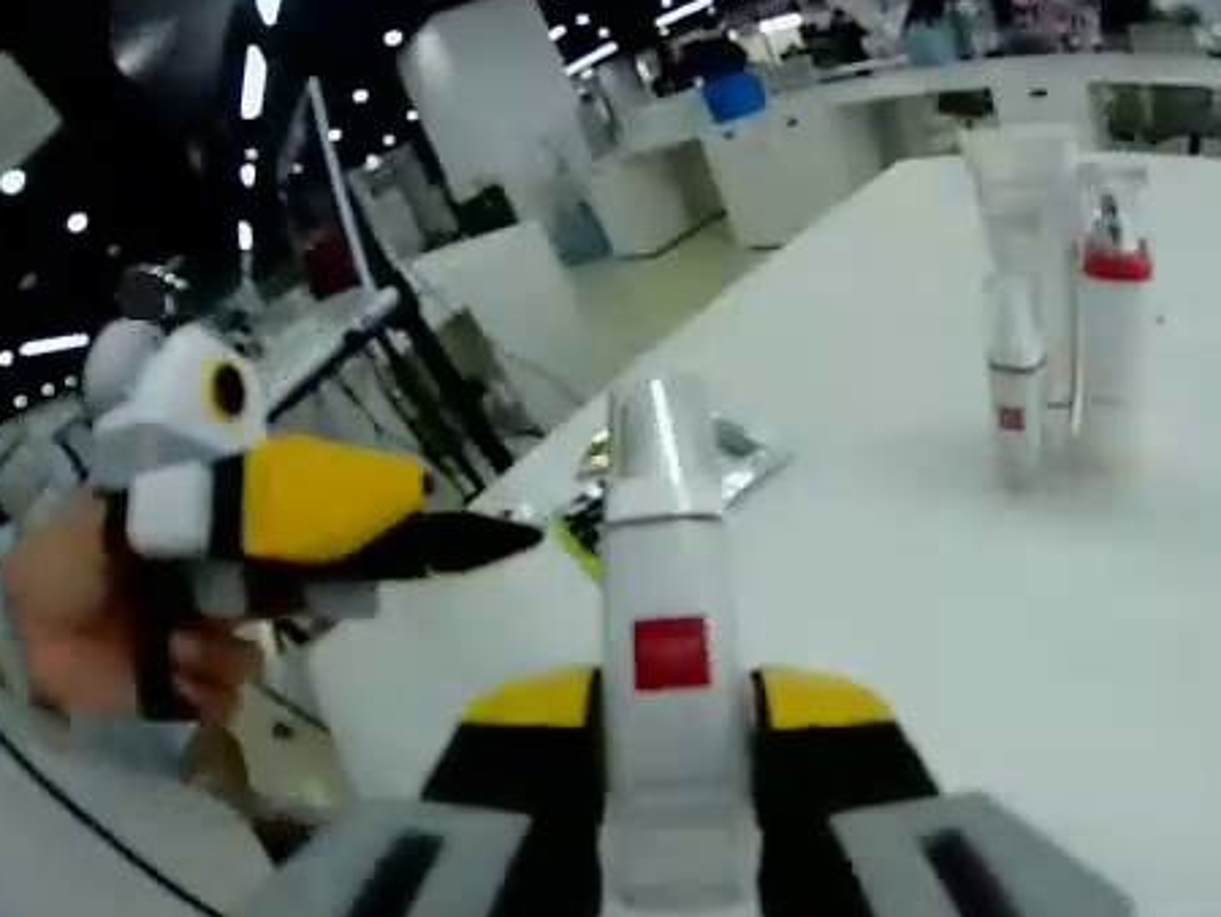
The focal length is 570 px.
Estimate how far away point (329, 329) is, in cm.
53.0
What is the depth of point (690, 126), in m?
2.98
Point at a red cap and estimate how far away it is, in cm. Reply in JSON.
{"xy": [1113, 267], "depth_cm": 19.8}
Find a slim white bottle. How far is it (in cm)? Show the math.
Pixel: (674, 641)
Edges: (605, 644), (736, 642)
Size in the image = √((736 − 605)² + (644 − 642)²) = 131 px
Actual size ≈ 2.4 cm
Distance from the camera = focal length × actual size / size in the image = 570 × 2.4 / 131 = 10.4 cm
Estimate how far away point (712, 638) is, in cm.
9.9
